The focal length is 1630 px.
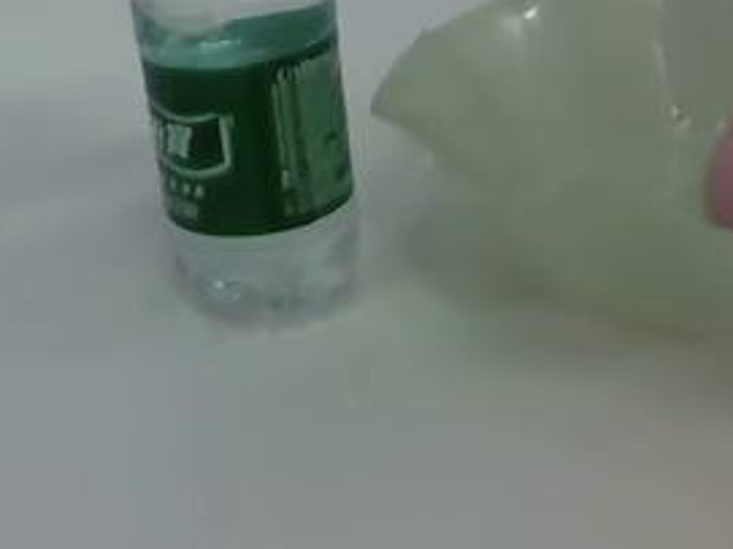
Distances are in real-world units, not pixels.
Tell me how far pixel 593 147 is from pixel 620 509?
19.4 cm

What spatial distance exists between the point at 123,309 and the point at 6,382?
0.168ft

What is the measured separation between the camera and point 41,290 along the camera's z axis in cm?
53.8

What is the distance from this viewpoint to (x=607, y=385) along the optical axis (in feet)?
1.490

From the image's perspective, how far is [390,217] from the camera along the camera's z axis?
56.6 cm

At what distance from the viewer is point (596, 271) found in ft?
1.548

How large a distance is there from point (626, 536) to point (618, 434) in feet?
0.146

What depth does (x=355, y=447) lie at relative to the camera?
17.20 inches

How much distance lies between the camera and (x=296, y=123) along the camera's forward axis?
1.508 ft

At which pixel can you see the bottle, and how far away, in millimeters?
(244, 101), 451 millimeters

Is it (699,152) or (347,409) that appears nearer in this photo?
(347,409)

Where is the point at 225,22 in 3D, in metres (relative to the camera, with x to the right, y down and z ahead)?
(-0.038, -0.069, 0.442)

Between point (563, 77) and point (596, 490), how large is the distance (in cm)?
20.9

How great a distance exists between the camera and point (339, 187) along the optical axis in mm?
481

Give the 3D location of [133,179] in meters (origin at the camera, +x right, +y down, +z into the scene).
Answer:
(-0.089, -0.036, 0.620)

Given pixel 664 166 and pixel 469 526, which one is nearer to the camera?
pixel 469 526

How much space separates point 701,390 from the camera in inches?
17.60

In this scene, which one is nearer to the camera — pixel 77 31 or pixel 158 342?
pixel 158 342
